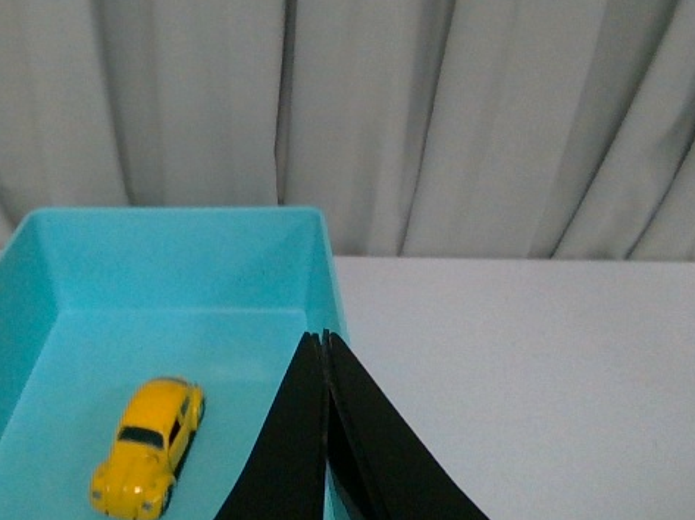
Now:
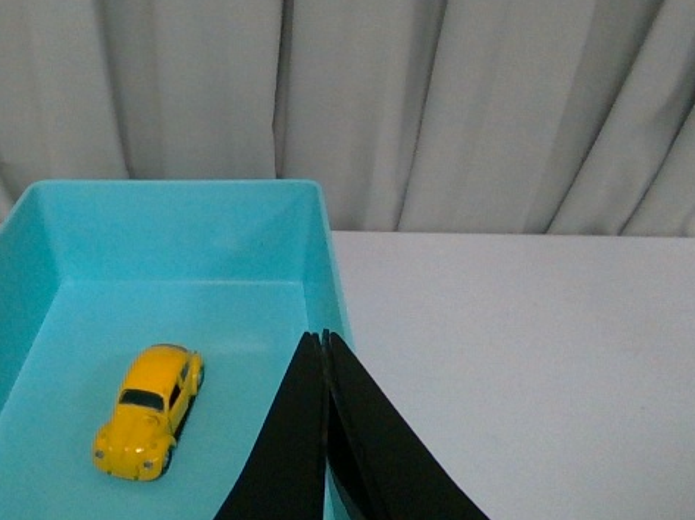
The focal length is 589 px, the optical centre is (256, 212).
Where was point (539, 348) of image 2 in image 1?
[548, 379]
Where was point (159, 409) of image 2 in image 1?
[158, 446]
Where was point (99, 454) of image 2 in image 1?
[96, 495]
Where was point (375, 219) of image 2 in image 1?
[378, 245]
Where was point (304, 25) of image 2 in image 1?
[306, 52]
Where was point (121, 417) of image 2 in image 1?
[119, 456]
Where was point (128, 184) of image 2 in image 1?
[128, 211]
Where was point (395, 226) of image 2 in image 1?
[399, 252]
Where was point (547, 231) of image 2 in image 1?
[552, 256]
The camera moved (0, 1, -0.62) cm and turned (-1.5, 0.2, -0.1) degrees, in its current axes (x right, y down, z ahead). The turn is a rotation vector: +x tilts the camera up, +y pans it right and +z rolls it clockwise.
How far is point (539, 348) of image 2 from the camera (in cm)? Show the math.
Same point in image 1: (548, 379)
Lens distortion: small
Corrected for the turn = (548, 379) rotated by (1.5, -0.2, 0.1) degrees = (543, 363)
Parallax in y = 363 − 348 = 15 px
Pixels from centre = 363 − 212 = 151 px
Depth = (focal length × move down − pixels from centre × move ahead) ÷ parallax = (589 × 1 − 151 × (-0.62)) ÷ 15 = (589 − (-93.62)) ÷ 15 = 682.62 ÷ 15 = 45.5 cm
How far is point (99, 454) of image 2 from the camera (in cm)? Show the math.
Same point in image 1: (96, 495)
Lens distortion: small
Corrected for the turn = (96, 495) rotated by (1.5, -0.2, 0.1) degrees = (95, 476)
Parallax in y = 476 − 454 = 22 px
Pixels from centre = 476 − 212 = 264 px
Depth = (focal length × move down − pixels from centre × move ahead) ÷ parallax = (589 × 1 − 264 × (-0.62)) ÷ 22 = (589 − (-163.68)) ÷ 22 = 752.68 ÷ 22 = 34.2 cm
